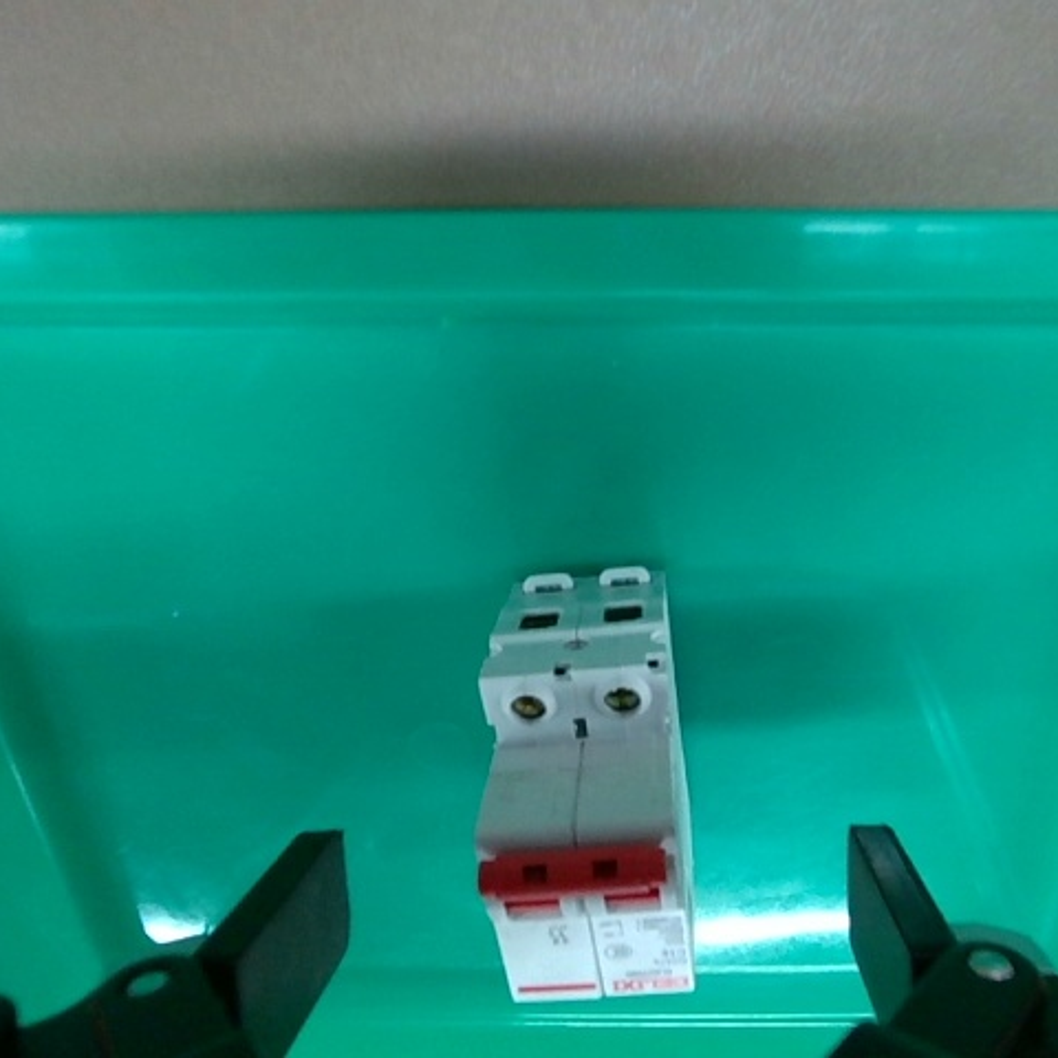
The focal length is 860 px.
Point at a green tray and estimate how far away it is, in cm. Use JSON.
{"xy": [1001, 441], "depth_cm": 18.4}
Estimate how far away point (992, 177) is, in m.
0.162
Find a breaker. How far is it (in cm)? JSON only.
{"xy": [585, 794], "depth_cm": 15.4}
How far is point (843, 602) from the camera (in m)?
0.201
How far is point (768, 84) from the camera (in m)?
0.156
